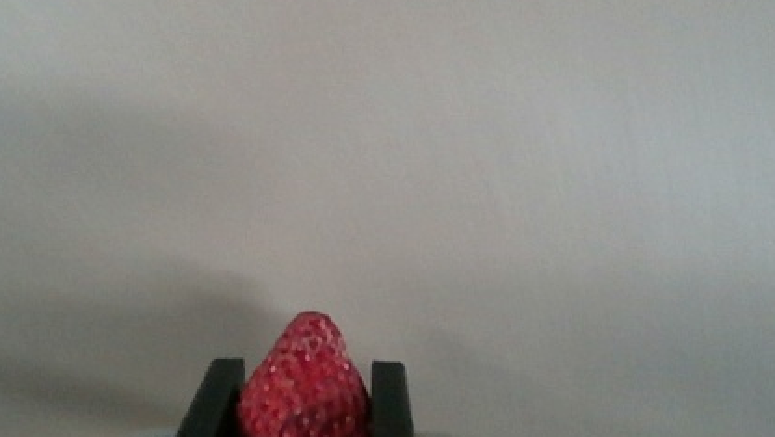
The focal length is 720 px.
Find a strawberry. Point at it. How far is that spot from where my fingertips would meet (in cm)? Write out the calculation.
Where the fingertips would meet: pixel (306, 431), depth ≈ 16.4 cm
Strawberry: pixel (302, 410), depth ≈ 13.2 cm
Forward = object depth - fingertip depth = 13.2 - 16.4 = -3.2 cm
Right of the fingertips ≈ 0.1 cm
Down from the fingertips ≈ -1.6 cm
Straight-line distance = sqrt(forward^2 + right^2 + down^2) = sqrt((-3.2)^2 + 0.1^2 + (-1.6)^2) = 3.6 cm
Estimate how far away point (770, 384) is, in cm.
21.4
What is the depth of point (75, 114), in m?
0.20
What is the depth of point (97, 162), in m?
0.20
